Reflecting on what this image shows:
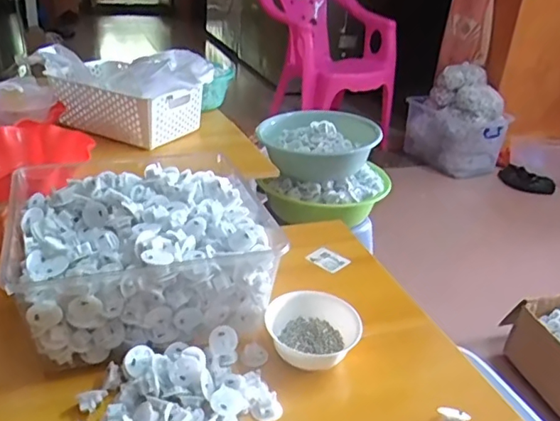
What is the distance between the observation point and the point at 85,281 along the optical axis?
1.768 ft

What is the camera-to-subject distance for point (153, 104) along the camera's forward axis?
3.246ft

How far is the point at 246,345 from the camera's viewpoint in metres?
0.64

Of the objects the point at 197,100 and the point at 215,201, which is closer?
the point at 215,201

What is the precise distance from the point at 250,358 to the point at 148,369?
0.12m

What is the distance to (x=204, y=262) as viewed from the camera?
584mm

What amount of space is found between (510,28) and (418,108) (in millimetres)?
607

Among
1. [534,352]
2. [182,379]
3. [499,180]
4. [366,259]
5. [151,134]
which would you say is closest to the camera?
[182,379]

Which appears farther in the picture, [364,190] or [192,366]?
[364,190]

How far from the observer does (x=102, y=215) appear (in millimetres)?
649

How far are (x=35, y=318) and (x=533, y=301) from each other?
1107 millimetres

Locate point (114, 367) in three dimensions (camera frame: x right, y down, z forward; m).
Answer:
(-0.179, 0.170, 0.578)

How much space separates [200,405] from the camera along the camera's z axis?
550 mm

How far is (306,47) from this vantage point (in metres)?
2.04

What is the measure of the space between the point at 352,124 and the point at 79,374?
83.3 centimetres

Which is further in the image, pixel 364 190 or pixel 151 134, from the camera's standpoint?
pixel 364 190

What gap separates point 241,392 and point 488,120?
1.73m

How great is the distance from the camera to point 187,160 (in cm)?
82.8

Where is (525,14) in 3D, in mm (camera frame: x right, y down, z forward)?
(1071, -854, 2326)

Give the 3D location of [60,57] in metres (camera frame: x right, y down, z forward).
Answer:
(-0.439, -0.305, 1.064)

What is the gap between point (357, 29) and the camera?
2.69m

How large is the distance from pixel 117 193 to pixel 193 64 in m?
0.54

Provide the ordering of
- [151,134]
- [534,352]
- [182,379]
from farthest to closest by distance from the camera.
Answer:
[534,352], [151,134], [182,379]
